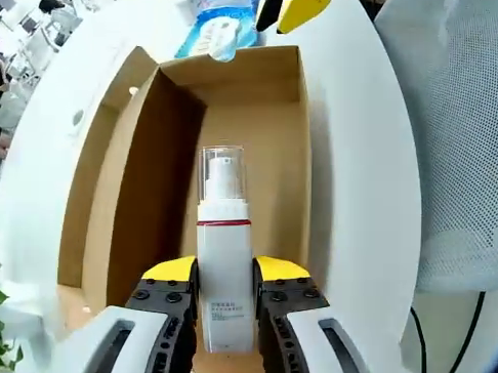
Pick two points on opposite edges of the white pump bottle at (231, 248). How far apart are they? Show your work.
Real span: about 2.7 cm
Opposite edges: (196, 250), (252, 248)
Span in the image = sqrt((252 - 196)^2 + (250 - 248)^2) = 56 px
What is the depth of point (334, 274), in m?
0.179
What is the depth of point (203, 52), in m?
0.286
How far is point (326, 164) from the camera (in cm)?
22.1
